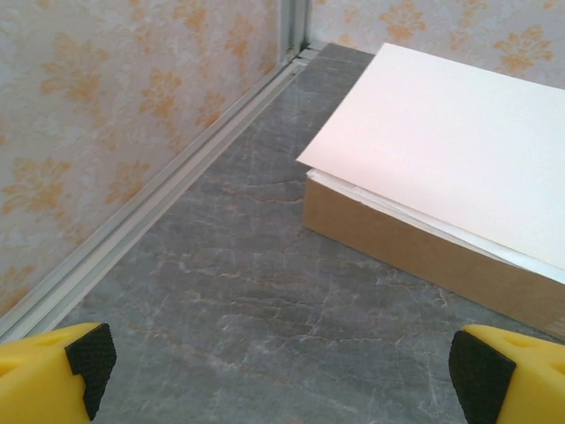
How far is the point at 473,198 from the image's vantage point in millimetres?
230

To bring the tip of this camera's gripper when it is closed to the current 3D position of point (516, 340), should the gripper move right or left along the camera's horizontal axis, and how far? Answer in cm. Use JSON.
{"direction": "right", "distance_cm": 5.4}

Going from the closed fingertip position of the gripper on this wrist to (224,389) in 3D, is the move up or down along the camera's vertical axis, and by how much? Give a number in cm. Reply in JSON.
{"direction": "down", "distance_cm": 7.5}

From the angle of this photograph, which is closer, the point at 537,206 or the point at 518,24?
the point at 537,206

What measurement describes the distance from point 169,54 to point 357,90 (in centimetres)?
18.5

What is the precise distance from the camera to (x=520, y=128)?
0.274 meters

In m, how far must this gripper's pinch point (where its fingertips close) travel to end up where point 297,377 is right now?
0.143

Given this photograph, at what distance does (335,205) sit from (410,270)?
0.249ft

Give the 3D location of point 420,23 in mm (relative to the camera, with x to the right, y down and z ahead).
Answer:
(180, -239, 435)

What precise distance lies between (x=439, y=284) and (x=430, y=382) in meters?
0.069

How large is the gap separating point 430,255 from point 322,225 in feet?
0.265

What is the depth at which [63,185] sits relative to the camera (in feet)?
0.955

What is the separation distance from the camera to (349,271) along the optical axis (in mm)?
264

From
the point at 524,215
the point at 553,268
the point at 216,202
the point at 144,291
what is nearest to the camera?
the point at 553,268

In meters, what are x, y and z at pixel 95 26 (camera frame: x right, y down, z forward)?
(-0.138, -0.142, 0.261)

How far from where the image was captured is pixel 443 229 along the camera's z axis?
216 millimetres

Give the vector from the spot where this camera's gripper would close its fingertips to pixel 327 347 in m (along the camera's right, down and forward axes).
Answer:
(0.032, 0.055, 0.136)

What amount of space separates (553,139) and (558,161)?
0.025 m

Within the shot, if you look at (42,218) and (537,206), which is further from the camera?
(42,218)

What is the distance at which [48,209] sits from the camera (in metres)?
0.289

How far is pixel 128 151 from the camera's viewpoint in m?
0.341

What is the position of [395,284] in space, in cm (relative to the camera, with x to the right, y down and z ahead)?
(8.7, 5.3, 25.7)

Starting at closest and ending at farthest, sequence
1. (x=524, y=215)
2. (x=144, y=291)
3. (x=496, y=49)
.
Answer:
(x=524, y=215) → (x=144, y=291) → (x=496, y=49)

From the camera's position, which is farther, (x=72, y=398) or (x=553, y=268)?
(x=553, y=268)

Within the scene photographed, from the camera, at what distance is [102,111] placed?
29.7 centimetres

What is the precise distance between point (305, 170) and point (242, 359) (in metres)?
0.177

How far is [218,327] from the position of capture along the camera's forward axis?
23.8 cm
